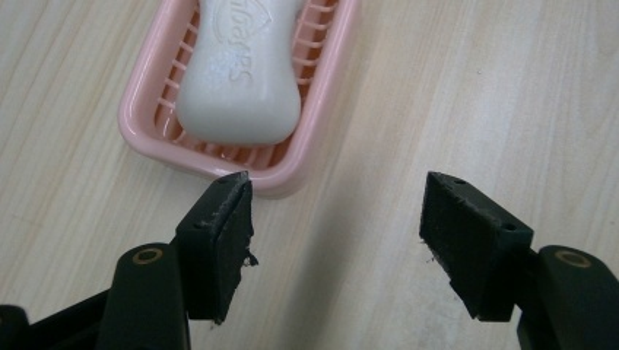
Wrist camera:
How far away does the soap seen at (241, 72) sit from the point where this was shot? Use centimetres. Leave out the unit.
11.8

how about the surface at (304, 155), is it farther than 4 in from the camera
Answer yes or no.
Yes.

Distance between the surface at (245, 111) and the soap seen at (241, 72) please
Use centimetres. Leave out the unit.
1.5

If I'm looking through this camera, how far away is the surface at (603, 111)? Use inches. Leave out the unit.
6.2

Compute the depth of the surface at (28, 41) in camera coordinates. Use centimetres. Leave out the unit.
17.7

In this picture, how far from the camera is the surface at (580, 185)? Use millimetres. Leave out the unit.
154

